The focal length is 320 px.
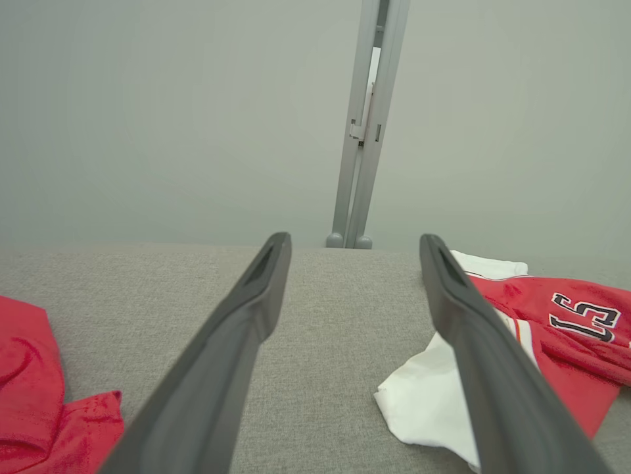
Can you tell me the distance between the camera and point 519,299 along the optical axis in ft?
1.060

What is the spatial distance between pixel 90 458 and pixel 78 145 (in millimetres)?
631

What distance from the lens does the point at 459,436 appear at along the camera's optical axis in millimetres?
198

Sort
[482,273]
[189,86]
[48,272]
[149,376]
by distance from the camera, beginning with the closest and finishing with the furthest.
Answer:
[149,376]
[48,272]
[482,273]
[189,86]

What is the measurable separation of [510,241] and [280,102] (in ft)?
2.251

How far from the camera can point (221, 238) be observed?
758 millimetres

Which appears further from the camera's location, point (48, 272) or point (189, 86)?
point (189, 86)

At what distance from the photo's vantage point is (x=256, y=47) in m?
0.582

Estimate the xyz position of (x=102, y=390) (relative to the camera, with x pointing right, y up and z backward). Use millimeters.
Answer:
(-146, -105, -232)

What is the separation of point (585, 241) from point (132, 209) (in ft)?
3.852

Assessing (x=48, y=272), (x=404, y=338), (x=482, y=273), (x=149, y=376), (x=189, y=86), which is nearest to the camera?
(x=149, y=376)

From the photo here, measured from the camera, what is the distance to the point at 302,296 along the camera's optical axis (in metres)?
0.338

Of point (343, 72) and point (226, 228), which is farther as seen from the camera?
point (226, 228)

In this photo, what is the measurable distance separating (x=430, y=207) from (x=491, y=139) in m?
0.206

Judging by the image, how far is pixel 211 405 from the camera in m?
0.062

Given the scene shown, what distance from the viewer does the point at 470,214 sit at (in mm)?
778

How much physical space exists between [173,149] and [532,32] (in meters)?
0.760

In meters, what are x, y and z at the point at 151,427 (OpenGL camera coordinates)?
(-0.027, -0.032, -0.056)

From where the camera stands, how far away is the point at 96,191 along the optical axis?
682 mm

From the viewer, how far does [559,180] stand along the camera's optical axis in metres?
0.750

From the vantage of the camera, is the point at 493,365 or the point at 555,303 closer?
the point at 493,365

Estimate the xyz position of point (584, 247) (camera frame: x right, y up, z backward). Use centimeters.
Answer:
(78.2, -3.1, -86.1)

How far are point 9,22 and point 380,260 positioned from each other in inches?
28.14
